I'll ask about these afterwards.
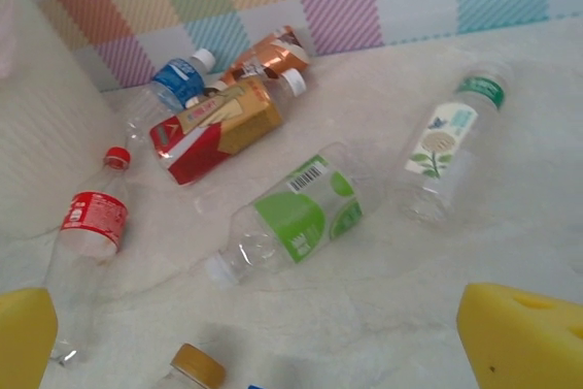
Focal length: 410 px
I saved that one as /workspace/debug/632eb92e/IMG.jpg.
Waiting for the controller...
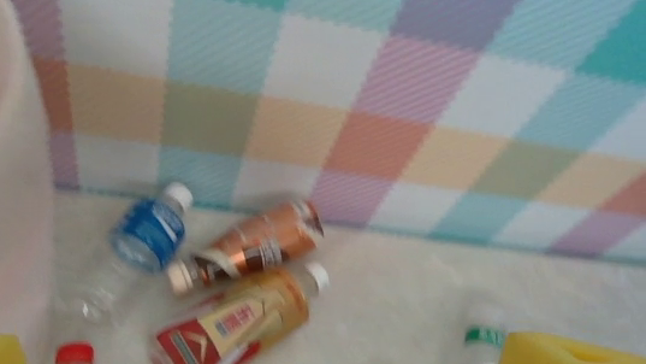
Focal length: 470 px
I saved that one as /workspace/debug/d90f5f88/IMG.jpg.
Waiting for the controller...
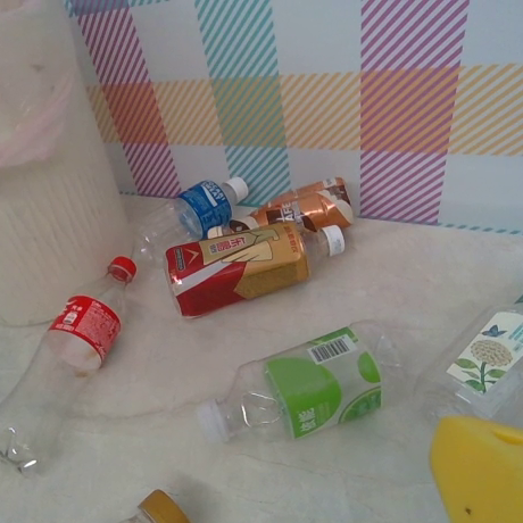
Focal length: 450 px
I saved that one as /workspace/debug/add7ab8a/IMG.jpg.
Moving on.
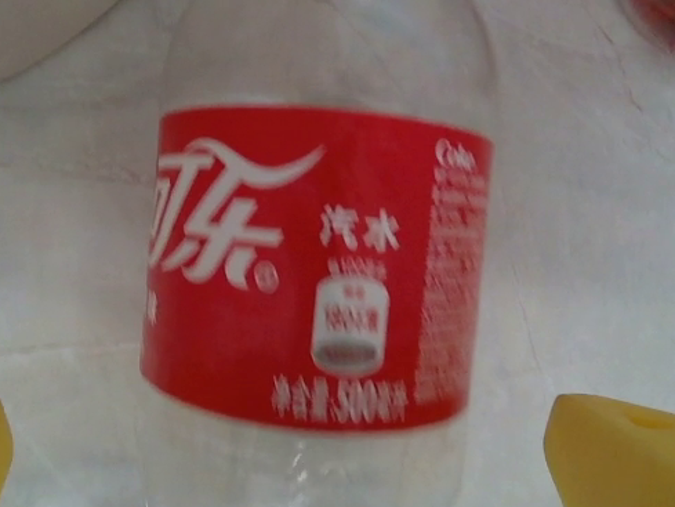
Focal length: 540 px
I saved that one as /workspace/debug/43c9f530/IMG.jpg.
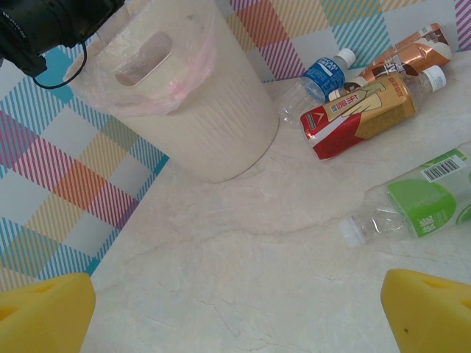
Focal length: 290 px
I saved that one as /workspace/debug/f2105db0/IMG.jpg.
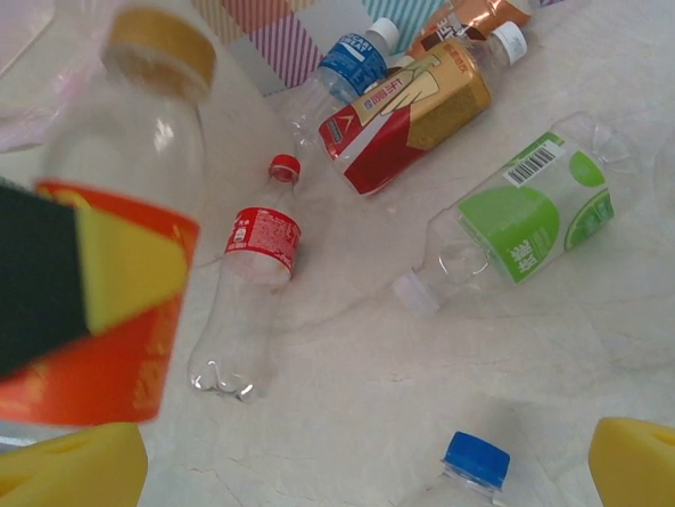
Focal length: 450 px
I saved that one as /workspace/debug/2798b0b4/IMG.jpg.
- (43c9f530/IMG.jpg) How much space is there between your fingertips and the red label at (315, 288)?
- about 1.3 inches
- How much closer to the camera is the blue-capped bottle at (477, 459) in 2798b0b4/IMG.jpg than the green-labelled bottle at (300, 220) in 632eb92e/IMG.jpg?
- 4.2 inches
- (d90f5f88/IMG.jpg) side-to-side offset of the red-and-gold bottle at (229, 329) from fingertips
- 1.0 inches left
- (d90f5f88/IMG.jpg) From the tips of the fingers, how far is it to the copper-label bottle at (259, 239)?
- about 15.1 inches
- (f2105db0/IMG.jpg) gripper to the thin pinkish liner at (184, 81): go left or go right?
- left
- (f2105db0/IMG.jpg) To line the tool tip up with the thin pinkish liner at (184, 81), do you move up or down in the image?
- up
